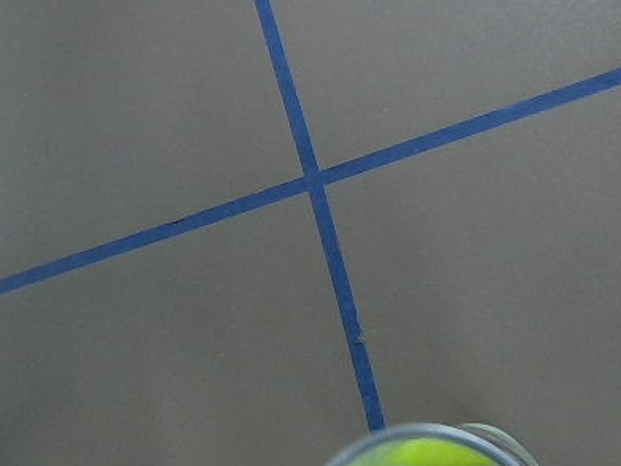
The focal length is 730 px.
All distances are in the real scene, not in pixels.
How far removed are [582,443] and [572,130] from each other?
0.577 feet

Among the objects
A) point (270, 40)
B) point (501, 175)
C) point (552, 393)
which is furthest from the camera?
point (270, 40)

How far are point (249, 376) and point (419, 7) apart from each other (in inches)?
10.05

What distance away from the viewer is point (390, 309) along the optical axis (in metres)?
0.430

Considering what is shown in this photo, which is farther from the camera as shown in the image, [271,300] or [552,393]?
[271,300]

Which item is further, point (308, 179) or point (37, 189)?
point (37, 189)

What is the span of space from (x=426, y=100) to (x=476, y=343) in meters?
0.151

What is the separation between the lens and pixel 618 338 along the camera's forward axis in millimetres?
392

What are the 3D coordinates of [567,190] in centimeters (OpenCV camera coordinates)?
(14.8, -2.4, 41.6)

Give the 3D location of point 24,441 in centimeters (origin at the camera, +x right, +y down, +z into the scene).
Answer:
(-18.6, 13.6, 47.8)

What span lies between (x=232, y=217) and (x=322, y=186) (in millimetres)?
62

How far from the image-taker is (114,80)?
51.7 cm

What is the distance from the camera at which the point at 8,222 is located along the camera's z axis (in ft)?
1.697

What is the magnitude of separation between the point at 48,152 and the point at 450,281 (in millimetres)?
295

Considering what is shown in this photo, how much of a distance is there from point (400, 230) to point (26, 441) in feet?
0.911

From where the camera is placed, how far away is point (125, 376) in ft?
1.534

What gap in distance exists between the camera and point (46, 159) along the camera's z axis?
20.45 inches

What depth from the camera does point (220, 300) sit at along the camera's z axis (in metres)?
0.461

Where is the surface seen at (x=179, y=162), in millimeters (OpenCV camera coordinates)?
(-87, -47, 489)

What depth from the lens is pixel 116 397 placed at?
0.466 metres

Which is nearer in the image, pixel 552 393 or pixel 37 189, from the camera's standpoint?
pixel 552 393

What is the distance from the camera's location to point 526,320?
40.7cm

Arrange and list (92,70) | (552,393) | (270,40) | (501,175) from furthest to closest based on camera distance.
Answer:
(92,70) > (270,40) > (501,175) > (552,393)
